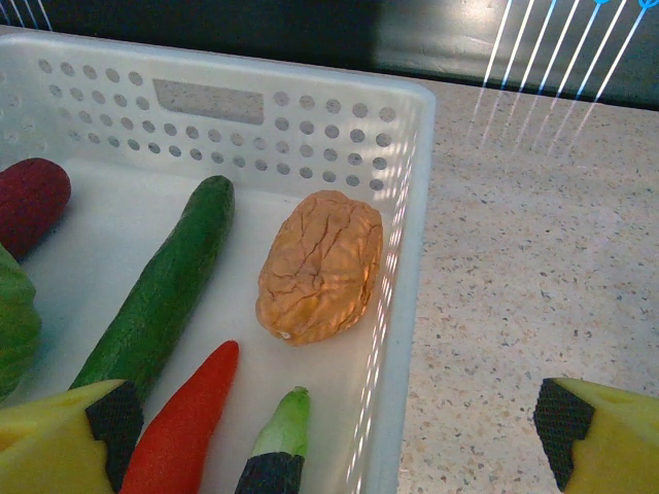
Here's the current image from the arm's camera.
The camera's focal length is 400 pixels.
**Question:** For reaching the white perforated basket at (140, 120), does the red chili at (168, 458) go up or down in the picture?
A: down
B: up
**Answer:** B: up

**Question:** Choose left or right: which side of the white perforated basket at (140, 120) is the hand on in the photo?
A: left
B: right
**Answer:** B: right

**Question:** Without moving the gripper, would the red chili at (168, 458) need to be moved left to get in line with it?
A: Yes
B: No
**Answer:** B: No

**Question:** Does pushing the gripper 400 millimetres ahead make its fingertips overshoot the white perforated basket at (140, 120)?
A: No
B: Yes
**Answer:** B: Yes

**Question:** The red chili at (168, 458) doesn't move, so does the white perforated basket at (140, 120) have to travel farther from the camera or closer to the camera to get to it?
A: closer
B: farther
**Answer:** A: closer

